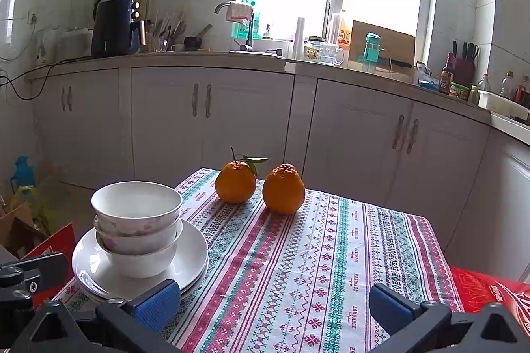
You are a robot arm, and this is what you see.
(1) Suppose I mirror this picture across its vertical axis. Would the plate @ <102, 281> then appear on the left or right?
A. left B. right
Solution: B
(2) If the image were rotated by four quarter turns, would the plate @ <102, 281> sit on the left or right?
A. left B. right
Solution: A
